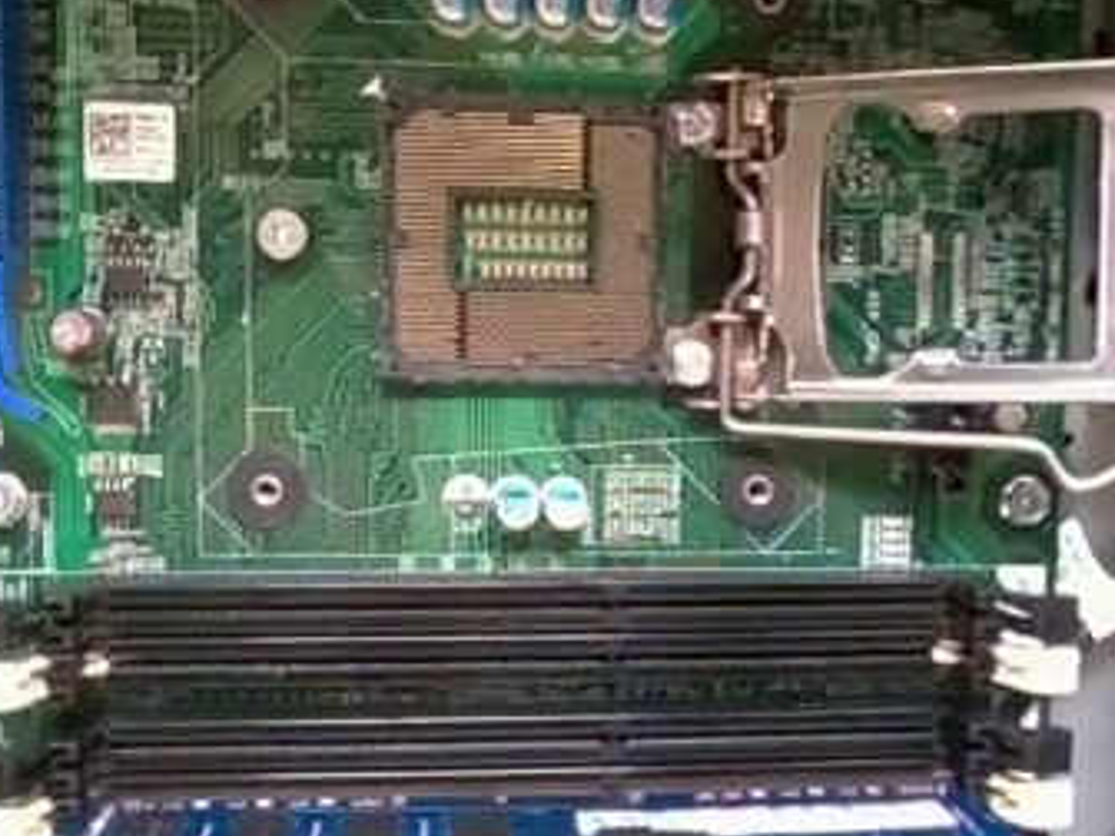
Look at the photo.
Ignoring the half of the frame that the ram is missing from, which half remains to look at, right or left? left
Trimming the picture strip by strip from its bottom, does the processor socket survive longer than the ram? yes
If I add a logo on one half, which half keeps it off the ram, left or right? right
